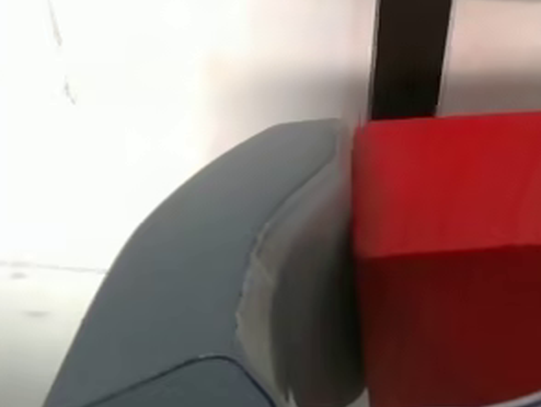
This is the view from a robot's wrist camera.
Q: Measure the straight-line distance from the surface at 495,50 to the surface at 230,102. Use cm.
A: Around 6.8 cm, point to point.
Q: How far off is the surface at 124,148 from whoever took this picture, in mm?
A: Its depth is about 198 mm.
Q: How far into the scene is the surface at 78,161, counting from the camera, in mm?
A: The camera is 202 mm from the surface at 78,161.
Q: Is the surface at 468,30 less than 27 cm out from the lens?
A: Yep
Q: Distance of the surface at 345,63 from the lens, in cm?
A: Around 17.8 cm.
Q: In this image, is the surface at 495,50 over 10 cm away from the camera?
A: Yep
